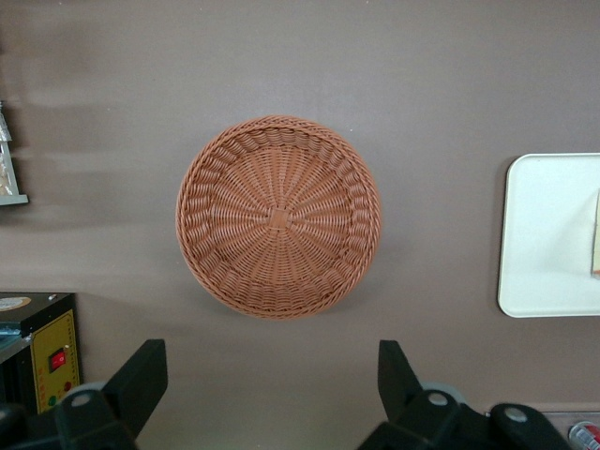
the basket at column 278, row 217 forward distance from tips along the approach axis - 16.1 in
